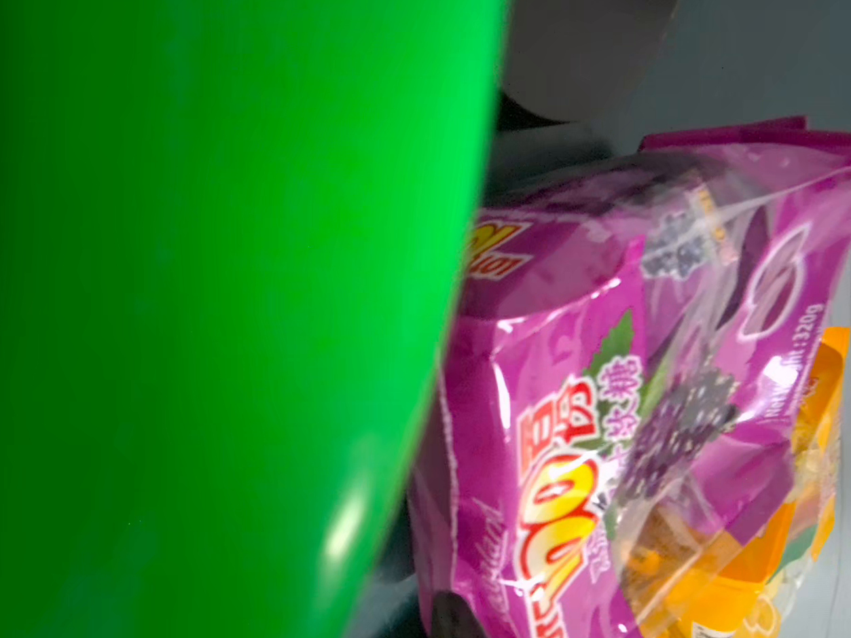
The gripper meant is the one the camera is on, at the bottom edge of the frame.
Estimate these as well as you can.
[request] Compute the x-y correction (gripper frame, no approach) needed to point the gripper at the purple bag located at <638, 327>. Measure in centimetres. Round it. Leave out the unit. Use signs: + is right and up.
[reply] 6, 5
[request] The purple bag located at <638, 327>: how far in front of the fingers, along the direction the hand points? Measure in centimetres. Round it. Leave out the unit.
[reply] 3
